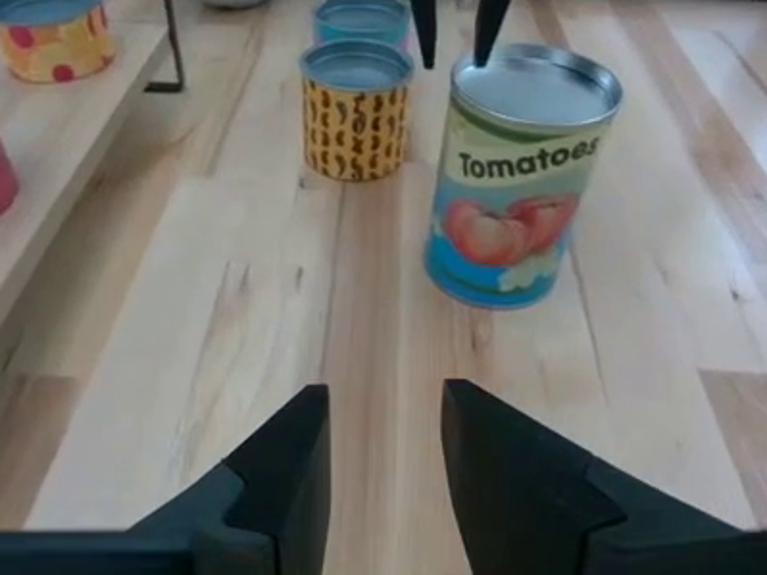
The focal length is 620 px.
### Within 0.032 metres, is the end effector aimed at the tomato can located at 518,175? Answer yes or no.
no

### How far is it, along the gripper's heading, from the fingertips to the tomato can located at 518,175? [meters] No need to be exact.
0.15

